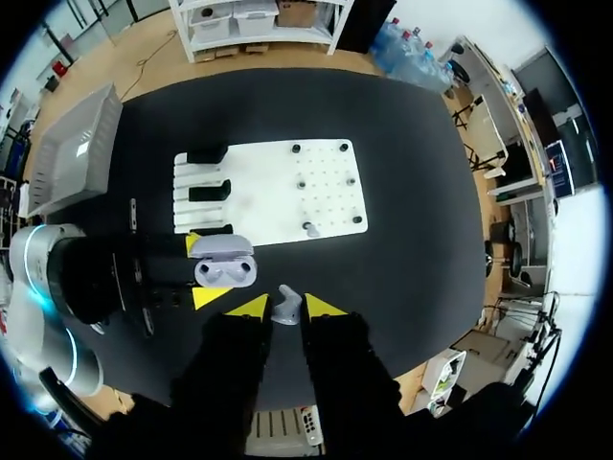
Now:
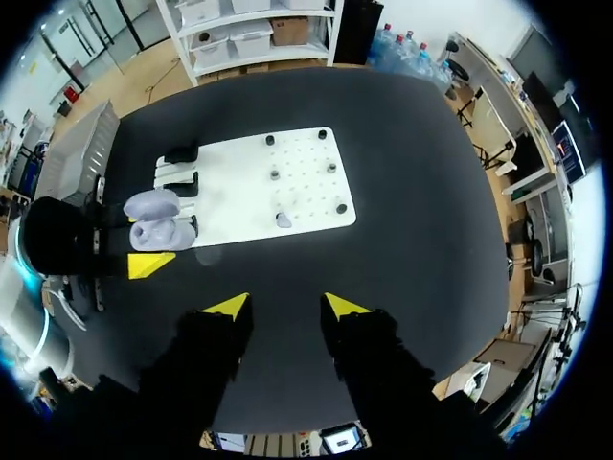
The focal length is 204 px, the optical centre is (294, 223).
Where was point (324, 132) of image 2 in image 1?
[345, 145]
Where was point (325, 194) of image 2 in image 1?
[343, 204]
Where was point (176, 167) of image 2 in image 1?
[198, 167]
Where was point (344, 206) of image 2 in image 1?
[359, 218]
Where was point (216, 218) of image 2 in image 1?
[246, 223]
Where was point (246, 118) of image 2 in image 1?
[269, 120]
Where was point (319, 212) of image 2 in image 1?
[338, 221]
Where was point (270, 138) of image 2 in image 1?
[296, 147]
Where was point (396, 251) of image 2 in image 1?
[396, 256]
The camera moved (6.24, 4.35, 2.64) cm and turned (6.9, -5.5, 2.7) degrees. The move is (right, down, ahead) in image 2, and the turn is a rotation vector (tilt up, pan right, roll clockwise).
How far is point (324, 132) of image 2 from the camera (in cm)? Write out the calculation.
In image 1: (345, 145)
Lens distortion: too large to triangulate
Depth ~ 27.9 cm
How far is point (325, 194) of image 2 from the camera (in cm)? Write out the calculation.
In image 1: (343, 204)
Lens distortion: small
Corrected for the turn = (343, 204) rotated by (-6.9, 5.5, -2.7) degrees = (364, 226)
Disparity in x = 364 - 325 = 39 px
Pixels from centre = 364 - 294 = 70 px
Depth = (focal length * move right - pixels from centre * move ahead) / disparity = (204 * 6.24 - 70 * 2.64) / 39 = (1272.96 - 184.8) / 39 = 1088.16 / 39 = 27.9 cm
